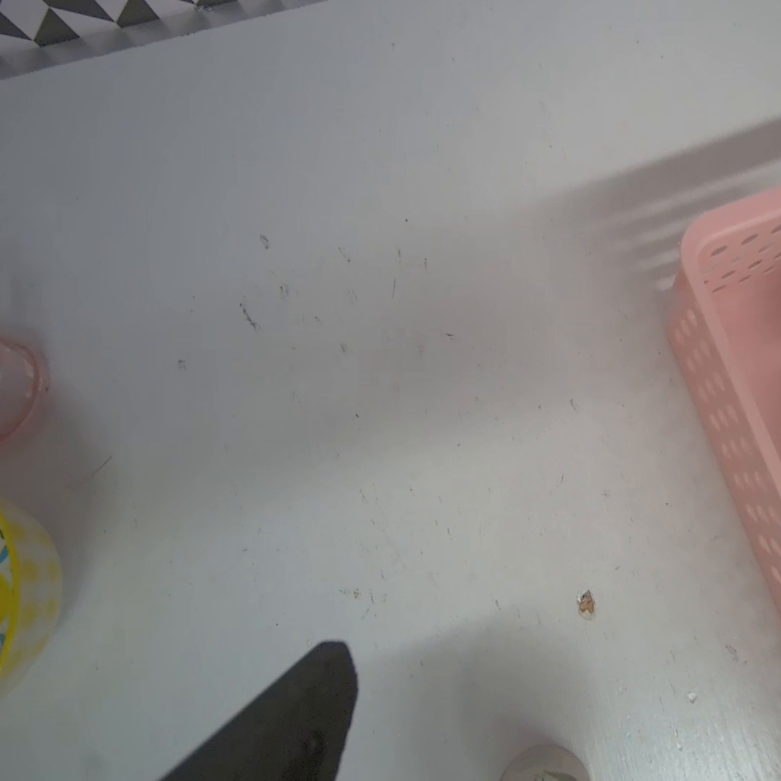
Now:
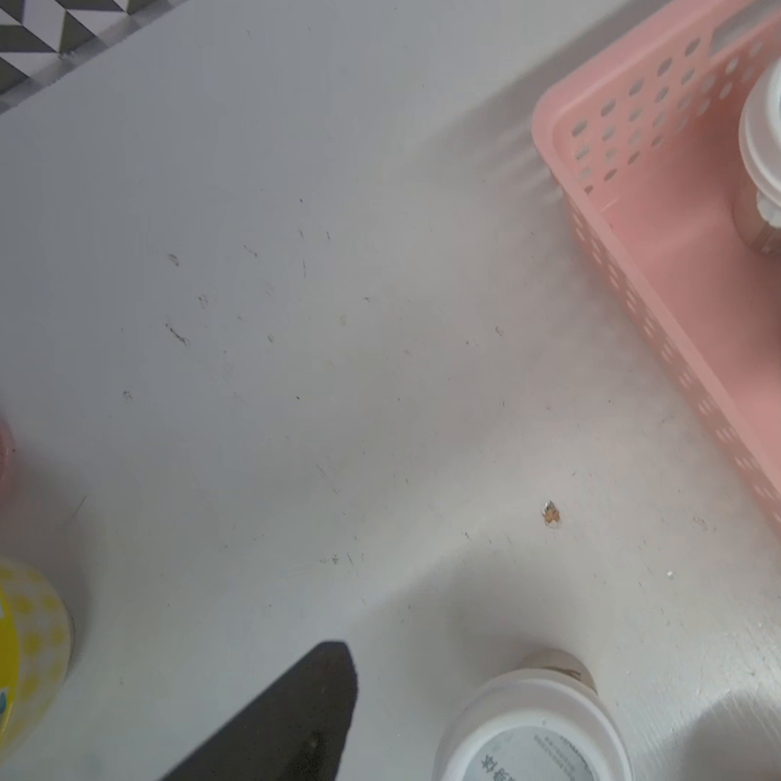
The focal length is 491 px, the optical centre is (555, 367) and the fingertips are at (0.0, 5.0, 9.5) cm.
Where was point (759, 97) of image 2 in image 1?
out of view
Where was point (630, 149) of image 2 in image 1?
[746, 272]
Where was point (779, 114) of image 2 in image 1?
out of view
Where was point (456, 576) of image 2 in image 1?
[476, 643]
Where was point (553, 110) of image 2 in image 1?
[707, 232]
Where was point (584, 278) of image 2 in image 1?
[667, 376]
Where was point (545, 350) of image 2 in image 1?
[615, 436]
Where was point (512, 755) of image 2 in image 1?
out of view
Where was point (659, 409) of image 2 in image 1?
[714, 525]
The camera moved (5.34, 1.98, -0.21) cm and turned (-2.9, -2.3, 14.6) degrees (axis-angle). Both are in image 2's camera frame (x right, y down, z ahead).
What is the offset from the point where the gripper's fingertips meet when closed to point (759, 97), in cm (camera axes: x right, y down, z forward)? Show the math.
Match in image 1: out of view, so can't triangulate
Depth by eye ≈ 19.8 cm
Right of the camera ≈ 8.2 cm
Down from the camera ≈ -10.3 cm
Offset = (right, down, depth) − fingertips = (8.2, -10.3, 19.8) − (0.0, 5.0, 9.5) = (8.2, -15.3, 10.3) cm
Between the fingers? no
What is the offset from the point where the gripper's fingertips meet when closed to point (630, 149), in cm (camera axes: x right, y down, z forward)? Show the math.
Match in image 1: (746, 272)
Lens distortion: small
Corrected for the turn = (746, 272) rotated by (2.9, 2.3, -14.6) degrees = (737, 195)
Parallax in x = 737 − 630 = 107 px
Pixels from centre = 737 − 555 = 182 px
Depth = (focal length × move right − pixels from centre × move ahead) / parallax = (491 × 5.34 − 182 × (-0.21)) / 107 = (2621.94 − (-38.22)) / 107 = 2660.16 / 107 = 24.9 cm
Right of the camera ≈ 3.8 cm
Down from the camera ≈ -10.4 cm
Offset = (right, down, depth) − fingertips = (3.8, -10.4, 24.9) − (0.0, 5.0, 9.5) = (3.8, -15.4, 15.4) cm
Between the fingers? no
